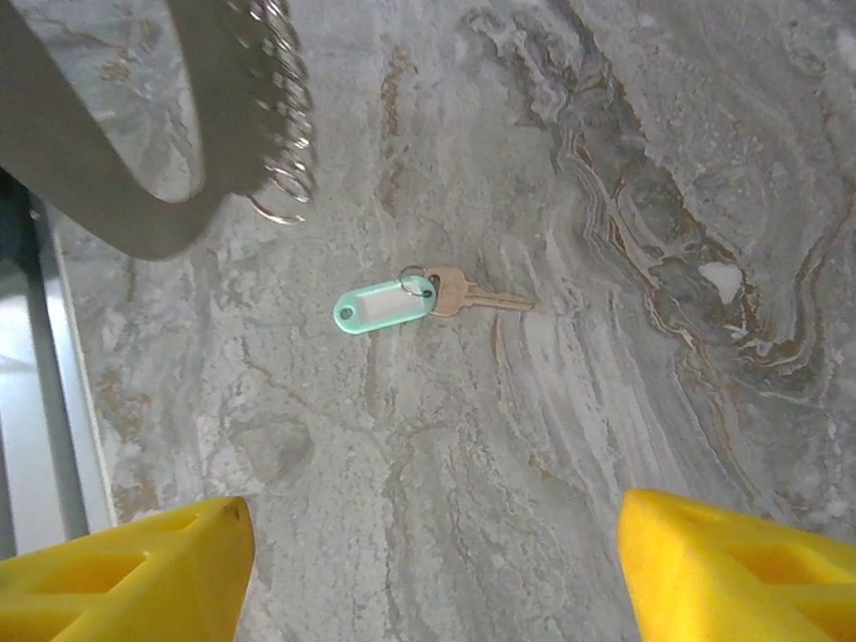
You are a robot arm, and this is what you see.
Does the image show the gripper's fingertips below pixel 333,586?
no
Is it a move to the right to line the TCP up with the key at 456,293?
yes
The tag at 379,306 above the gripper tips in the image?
yes
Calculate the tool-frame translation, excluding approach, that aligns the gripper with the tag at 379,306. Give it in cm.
left by 2.4 cm / down by 2.7 cm
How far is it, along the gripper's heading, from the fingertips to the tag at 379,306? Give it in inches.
6.2 in
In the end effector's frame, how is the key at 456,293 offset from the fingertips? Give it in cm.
right by 1.2 cm / down by 2.3 cm / forward by 16.3 cm
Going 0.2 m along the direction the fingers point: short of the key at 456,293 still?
no
